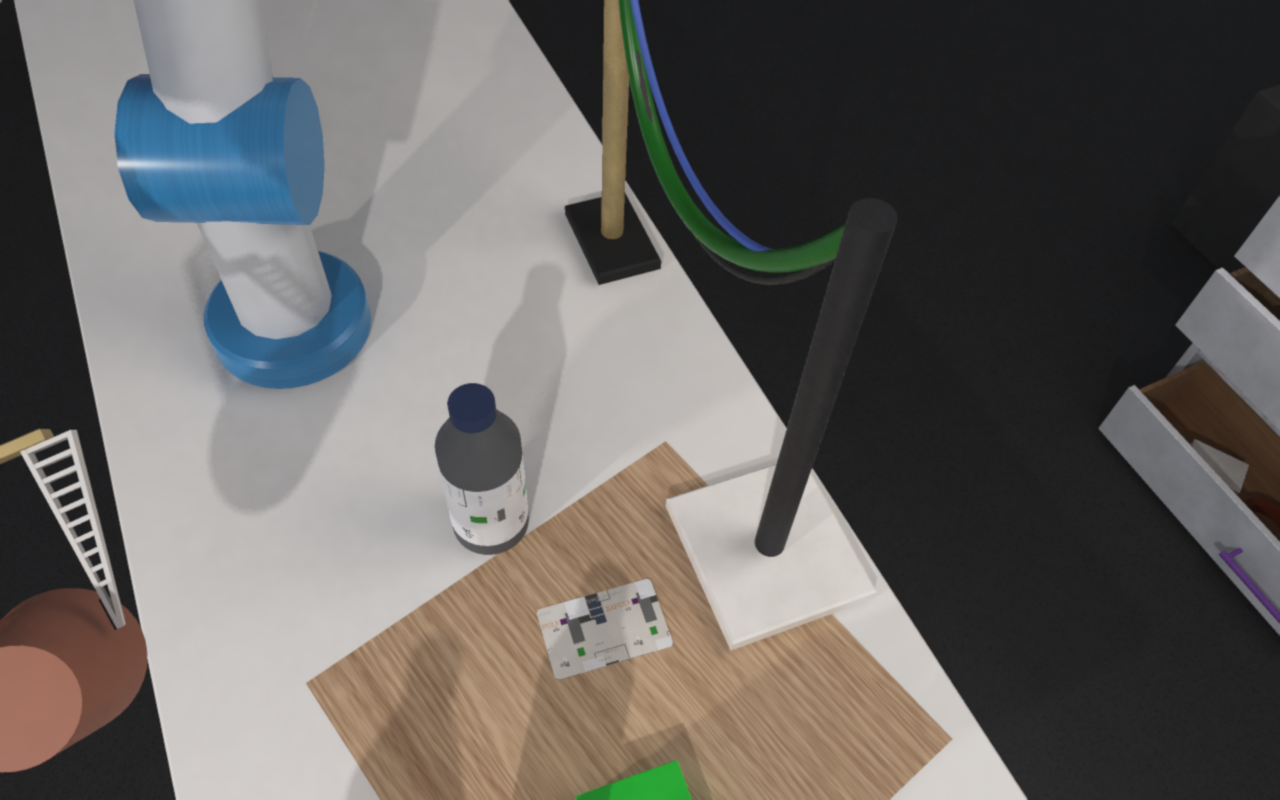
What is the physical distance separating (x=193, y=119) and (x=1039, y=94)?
6.828ft

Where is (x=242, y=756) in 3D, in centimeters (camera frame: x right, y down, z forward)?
(-25.9, 23.2, 66.1)

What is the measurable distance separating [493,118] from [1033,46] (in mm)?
1816

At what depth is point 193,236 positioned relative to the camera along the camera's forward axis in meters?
0.920

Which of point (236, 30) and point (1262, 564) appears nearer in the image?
point (236, 30)

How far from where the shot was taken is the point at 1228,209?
1.925 meters

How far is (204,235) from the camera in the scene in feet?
2.405

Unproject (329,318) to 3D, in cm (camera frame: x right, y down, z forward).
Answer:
(-25.3, -6.6, 82.8)

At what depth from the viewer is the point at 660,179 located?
0.734 m

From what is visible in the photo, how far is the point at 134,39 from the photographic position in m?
1.079

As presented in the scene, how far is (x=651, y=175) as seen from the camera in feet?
6.835

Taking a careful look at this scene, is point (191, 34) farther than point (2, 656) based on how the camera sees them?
Yes

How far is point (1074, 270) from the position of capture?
197.8 cm

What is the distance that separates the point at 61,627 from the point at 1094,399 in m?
1.715

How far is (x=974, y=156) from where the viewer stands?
84.94 inches

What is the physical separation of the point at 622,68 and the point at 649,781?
50.9 cm

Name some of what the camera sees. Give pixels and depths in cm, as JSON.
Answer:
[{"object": "card", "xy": [603, 629], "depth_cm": 72.0}]

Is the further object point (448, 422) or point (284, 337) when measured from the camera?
point (284, 337)
